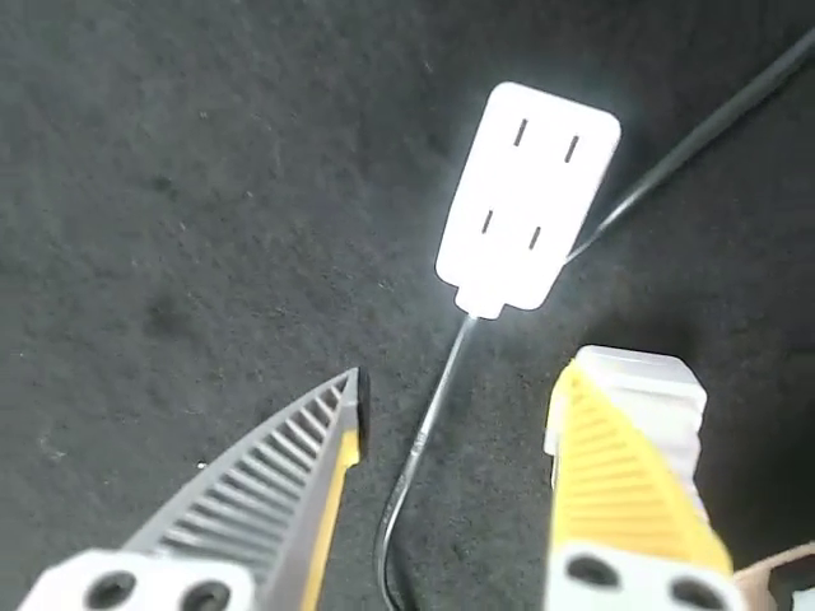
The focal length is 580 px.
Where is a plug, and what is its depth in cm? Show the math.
Position in the image: (541, 152)
Edges: (483, 317), (560, 98)
Size in pixels = √((560 - 483)² + (317 - 98)²) = 232 px
Actual size ≈ 5.6 cm
Distance = focal length × actual size / size in pixels = 580 × 5.6 / 232 = 14.0 cm
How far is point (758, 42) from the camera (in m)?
0.14
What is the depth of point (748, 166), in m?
0.14
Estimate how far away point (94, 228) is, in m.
0.18
